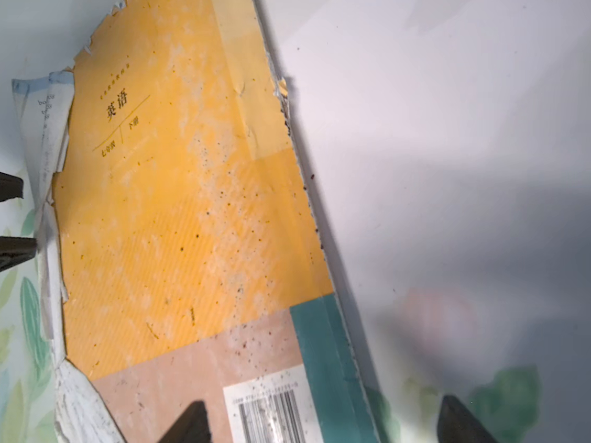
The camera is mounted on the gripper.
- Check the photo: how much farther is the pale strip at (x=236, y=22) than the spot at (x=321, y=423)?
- 36 millimetres
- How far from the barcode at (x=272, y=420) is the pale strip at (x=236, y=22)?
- 172 millimetres
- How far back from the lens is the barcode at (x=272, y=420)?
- 148 millimetres
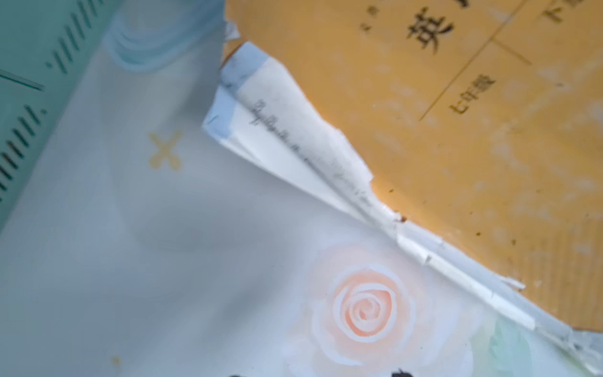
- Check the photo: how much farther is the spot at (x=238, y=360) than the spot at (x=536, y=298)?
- 26 millimetres
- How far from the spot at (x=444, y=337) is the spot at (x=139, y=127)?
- 188 millimetres
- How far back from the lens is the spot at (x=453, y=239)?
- 152 millimetres
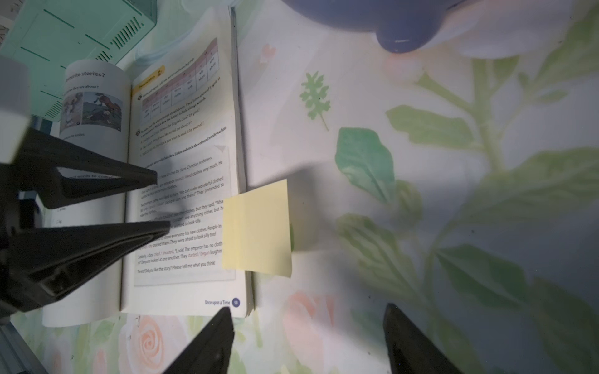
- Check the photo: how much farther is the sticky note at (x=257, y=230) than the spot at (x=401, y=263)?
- 23 millimetres
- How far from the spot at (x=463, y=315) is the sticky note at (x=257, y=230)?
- 118 millimetres
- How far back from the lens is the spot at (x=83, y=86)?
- 232 millimetres
